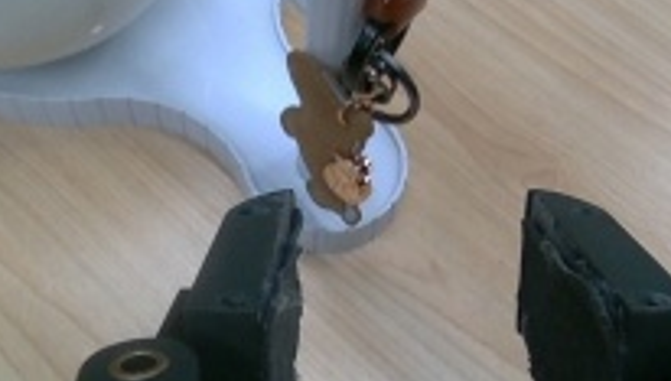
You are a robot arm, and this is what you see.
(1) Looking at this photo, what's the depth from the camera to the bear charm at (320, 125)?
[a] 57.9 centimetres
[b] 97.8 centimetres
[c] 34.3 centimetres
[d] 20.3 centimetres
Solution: d
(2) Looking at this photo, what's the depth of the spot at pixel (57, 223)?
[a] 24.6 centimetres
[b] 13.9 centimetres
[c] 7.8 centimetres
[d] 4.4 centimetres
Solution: a
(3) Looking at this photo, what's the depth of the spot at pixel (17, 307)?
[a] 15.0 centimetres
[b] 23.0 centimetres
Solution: b
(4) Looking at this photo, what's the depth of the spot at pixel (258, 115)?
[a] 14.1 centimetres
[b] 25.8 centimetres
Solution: b
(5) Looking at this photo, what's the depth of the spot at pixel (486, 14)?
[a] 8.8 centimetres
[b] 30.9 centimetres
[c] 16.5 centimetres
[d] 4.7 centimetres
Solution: b
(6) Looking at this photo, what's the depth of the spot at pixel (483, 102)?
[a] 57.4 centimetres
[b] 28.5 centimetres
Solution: b
